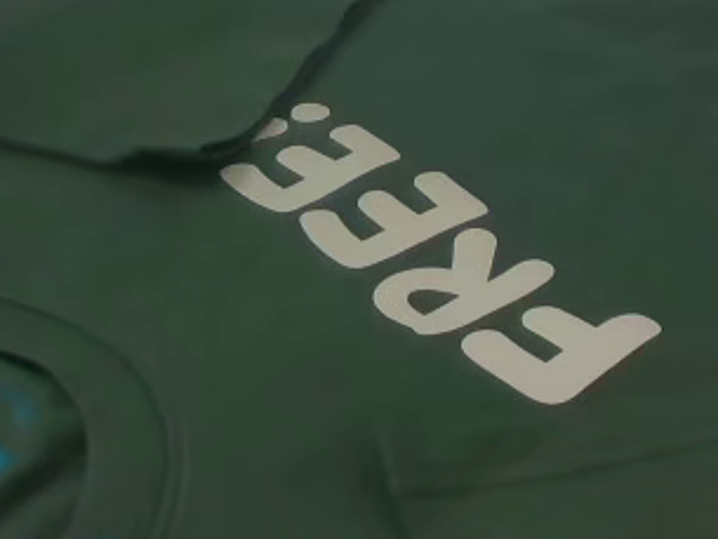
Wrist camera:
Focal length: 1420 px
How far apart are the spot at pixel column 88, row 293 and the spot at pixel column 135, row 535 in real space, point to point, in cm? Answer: It's about 10.1 centimetres.
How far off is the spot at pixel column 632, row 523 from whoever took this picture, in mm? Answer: Looks like 327 millimetres.
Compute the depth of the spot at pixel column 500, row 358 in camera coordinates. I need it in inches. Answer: 14.9 inches or so.
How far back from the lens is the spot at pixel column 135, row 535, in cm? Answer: 33.1 centimetres or so.
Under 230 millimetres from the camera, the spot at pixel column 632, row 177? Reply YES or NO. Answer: NO
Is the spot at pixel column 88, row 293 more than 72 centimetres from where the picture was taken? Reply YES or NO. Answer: NO
